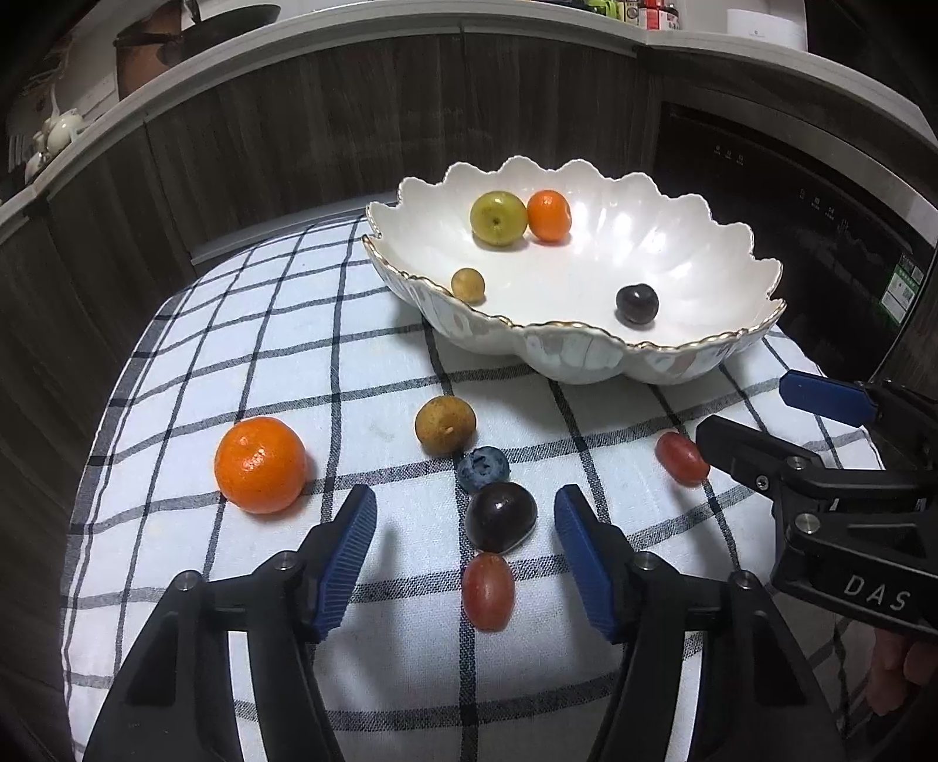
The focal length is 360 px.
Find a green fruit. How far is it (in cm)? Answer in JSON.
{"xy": [499, 218], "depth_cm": 25.7}
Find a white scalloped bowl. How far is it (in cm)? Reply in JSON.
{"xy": [692, 351], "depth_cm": 11.6}
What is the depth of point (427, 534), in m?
0.139
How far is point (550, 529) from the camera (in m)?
0.138
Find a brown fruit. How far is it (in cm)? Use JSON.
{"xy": [445, 424], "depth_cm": 15.2}
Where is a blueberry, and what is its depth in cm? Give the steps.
Position in the image: (483, 469)
Edges: (456, 478), (506, 459)
Size in the image = sqrt((506 - 456)^2 + (478 - 459)^2) = 53 px
Actual size: about 2.2 cm
Distance from the camera = focal length * actual size / size in the image = 360 * 2.2 / 53 = 14.9 cm
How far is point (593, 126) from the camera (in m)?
0.528
